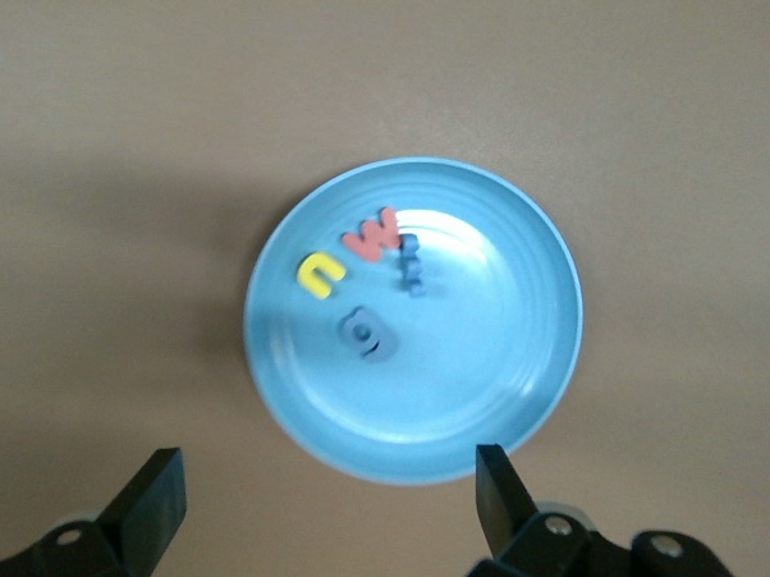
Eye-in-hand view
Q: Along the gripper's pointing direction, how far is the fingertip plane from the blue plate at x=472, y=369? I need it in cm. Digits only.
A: 14.7
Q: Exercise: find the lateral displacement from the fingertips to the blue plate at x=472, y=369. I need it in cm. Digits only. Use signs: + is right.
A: 8.1
